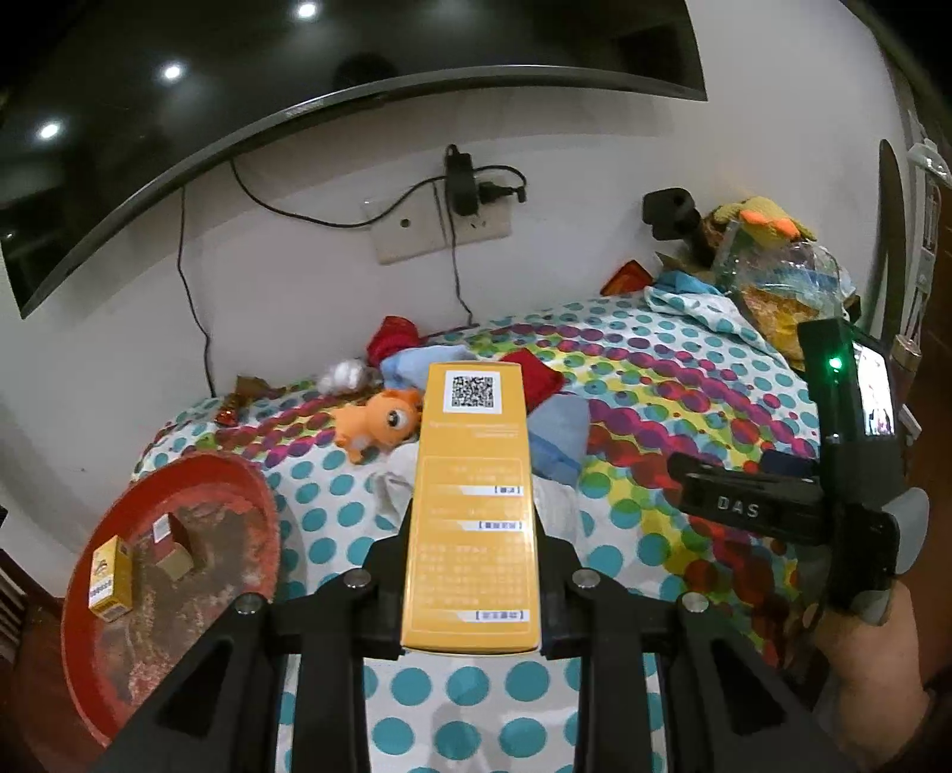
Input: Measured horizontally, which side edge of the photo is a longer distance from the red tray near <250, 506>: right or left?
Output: right
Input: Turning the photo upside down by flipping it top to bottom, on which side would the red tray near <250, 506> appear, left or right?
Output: left
